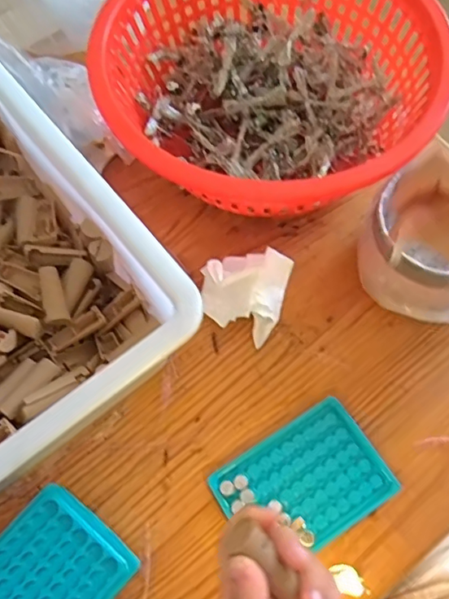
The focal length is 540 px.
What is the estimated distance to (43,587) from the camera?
393mm

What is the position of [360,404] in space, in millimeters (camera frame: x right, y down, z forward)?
(122, 93, 477)

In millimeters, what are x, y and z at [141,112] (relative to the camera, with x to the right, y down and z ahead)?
(-82, -186, 547)

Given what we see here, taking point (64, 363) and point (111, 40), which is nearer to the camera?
point (64, 363)

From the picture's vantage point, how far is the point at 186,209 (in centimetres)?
55.4

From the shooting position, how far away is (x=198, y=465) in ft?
1.498

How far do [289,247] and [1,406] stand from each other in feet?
0.979

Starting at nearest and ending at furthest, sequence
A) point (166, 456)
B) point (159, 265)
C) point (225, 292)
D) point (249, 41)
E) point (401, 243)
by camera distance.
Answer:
point (401, 243) → point (159, 265) → point (166, 456) → point (225, 292) → point (249, 41)

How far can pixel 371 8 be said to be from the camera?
22.36 inches

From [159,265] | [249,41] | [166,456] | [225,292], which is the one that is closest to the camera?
[159,265]

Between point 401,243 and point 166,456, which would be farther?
point 166,456

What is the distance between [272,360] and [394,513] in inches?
6.50

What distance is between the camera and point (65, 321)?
43.4cm

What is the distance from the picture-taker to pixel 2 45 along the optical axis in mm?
503

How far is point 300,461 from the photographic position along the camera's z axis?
45.5 centimetres

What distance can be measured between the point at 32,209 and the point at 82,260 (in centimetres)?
7.0

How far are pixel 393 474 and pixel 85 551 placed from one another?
9.93 inches

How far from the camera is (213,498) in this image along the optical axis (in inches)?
17.44

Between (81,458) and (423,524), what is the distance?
291 mm

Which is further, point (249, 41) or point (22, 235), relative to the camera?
point (249, 41)

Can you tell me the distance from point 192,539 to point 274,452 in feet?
0.317

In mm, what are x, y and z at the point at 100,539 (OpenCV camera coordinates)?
(-93, 182, 408)

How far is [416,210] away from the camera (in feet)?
1.050
